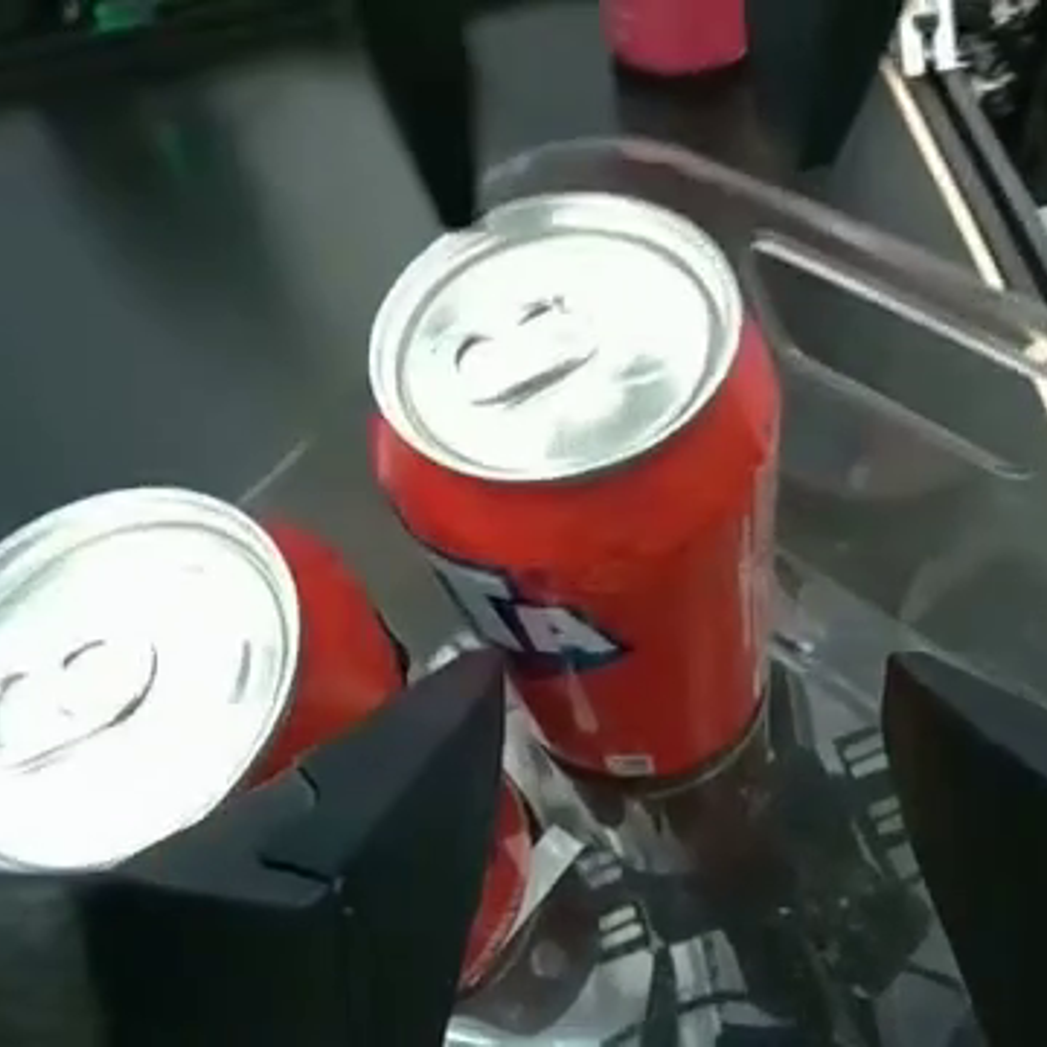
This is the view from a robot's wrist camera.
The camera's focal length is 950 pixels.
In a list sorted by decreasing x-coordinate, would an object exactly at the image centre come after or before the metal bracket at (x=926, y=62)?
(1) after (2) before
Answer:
1
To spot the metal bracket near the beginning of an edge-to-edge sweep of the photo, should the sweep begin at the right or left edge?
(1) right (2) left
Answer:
1
